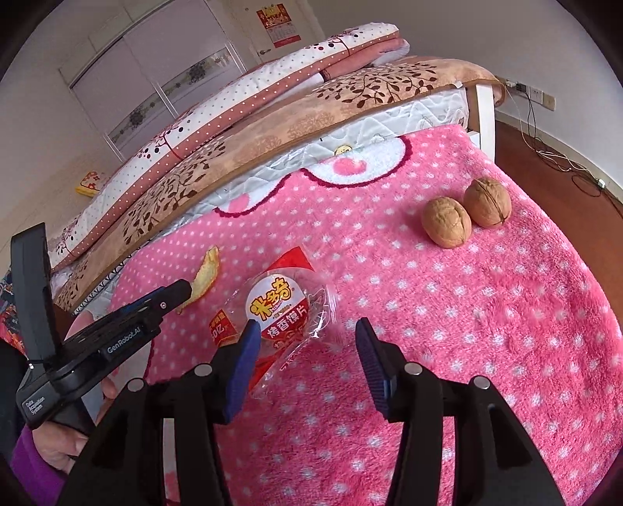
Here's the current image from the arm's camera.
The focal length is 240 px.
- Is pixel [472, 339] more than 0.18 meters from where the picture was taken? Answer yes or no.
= No
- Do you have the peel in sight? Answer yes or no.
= Yes
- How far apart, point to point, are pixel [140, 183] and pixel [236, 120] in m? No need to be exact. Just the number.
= 0.36
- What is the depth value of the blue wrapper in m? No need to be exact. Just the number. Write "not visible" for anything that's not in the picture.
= not visible
